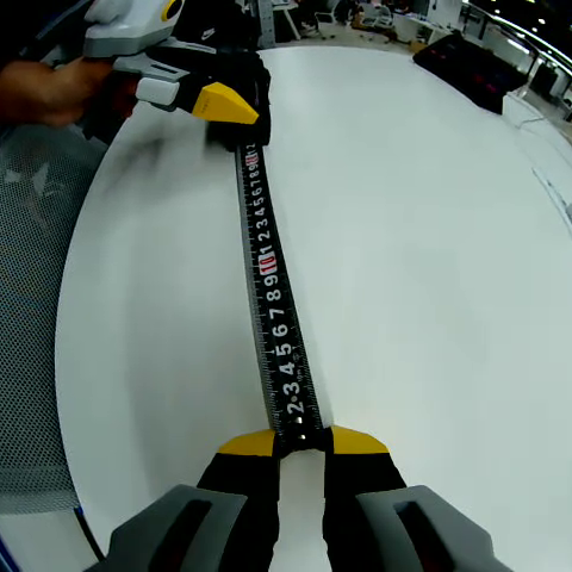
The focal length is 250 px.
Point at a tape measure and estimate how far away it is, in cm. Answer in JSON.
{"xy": [283, 360], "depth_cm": 11.3}
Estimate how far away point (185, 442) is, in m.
0.118
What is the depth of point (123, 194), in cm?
17.9
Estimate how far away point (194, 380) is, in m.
0.129
